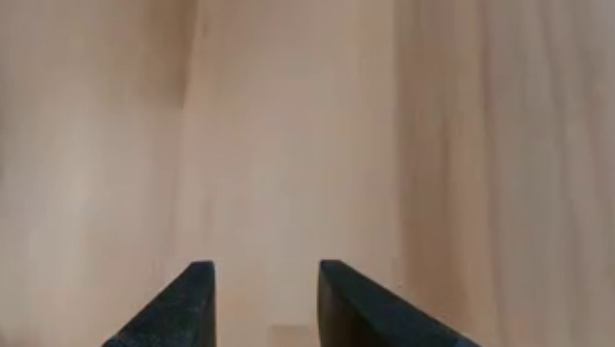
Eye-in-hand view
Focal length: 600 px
(1) What is the distance between the camera and the spot at (378, 43) (centimeters)? Answer in a sentence.
Solution: Relative to the camera, the spot at (378, 43) sits at a depth of 33.1 cm.
(2) please estimate depth for the spot at (247, 316)
I need it in centimeters. Answer in a sentence.
Solution: The distance between the lens and the spot at (247, 316) is 28.1 cm.
(3) Can you tell how far the spot at (347, 279) is from the camera (centimeters)? Answer in a sentence.
Solution: The depth of the spot at (347, 279) is 9.8 cm.
